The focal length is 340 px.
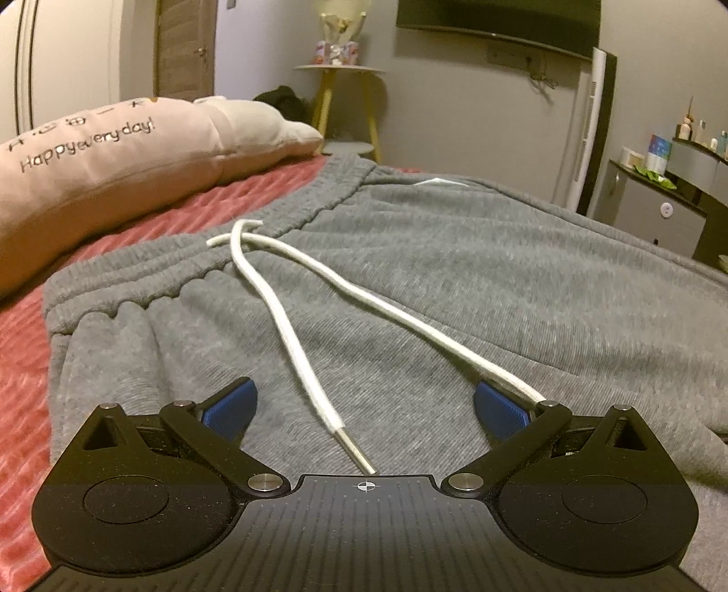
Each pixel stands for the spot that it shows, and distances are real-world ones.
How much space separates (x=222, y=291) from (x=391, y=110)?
1.961m

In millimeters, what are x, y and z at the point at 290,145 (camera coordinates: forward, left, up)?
(399, 94, 204)

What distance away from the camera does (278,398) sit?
0.124 meters

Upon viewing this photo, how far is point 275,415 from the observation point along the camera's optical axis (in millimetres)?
118

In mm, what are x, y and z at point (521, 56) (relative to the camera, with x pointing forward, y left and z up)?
(1277, -817, 1283)

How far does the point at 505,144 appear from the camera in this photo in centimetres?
157.3

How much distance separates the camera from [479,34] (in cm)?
125.3

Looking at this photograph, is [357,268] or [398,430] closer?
[398,430]

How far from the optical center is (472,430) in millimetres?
116

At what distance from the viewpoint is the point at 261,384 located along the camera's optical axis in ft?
0.423

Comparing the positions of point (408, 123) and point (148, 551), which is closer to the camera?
point (148, 551)

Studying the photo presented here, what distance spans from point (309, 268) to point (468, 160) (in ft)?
5.968

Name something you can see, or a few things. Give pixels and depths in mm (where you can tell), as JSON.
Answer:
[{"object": "red bed", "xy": [28, 365]}, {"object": "grey pants", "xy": [455, 281], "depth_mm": 181}]

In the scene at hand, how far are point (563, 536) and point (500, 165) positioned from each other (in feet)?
6.302

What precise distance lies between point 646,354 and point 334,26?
190.9 cm

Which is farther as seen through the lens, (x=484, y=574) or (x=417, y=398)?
(x=417, y=398)

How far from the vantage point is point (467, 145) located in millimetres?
1673

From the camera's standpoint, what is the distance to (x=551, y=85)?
1.288 m
